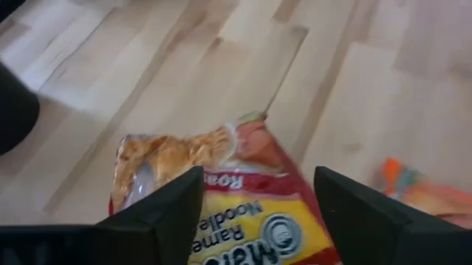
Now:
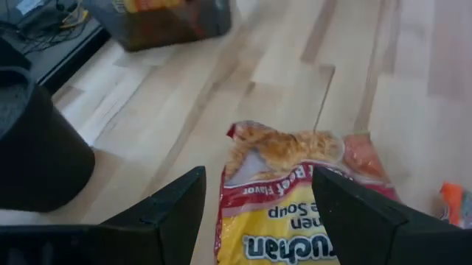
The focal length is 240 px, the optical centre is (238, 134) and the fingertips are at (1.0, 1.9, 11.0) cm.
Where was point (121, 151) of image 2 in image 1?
[70, 101]
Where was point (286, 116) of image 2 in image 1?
[248, 79]
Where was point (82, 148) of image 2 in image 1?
[27, 99]
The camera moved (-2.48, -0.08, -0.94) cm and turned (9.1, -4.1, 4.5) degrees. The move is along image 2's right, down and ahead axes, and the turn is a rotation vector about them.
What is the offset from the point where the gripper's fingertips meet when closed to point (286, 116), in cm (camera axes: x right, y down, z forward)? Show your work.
In image 1: (248, 79)
Lens distortion: small
Without the rotation = (248, 79) rotated by (-9.1, 4.1, -4.5) degrees = (262, 117)
Disparity in x = 262 - 286 = -24 px
Pixels from centre = 262 - 238 = 24 px
Depth = (focal length · move right - pixels from centre · move ahead) / disparity = (240 · (-2.48) - 24 · (-0.94)) / (-24) = (-595.2 - (-22.56)) / (-24) = -572.64 / (-24) = 23.9 cm
Right of the camera = (x - centre x) · depth / focal length = (286 - 238) · 23.9 / 240 = 4.8 cm
Down from the camera = (y - centre y) · depth / focal length = (116 - 134) · 23.9 / 240 = -1.8 cm
From the fingertips = (right, down, depth) - fingertips = (4.8, -1.8, 23.9) - (1.0, 1.9, 11.0) = (3.8, -3.7, 12.9) cm
Between the fingers? no
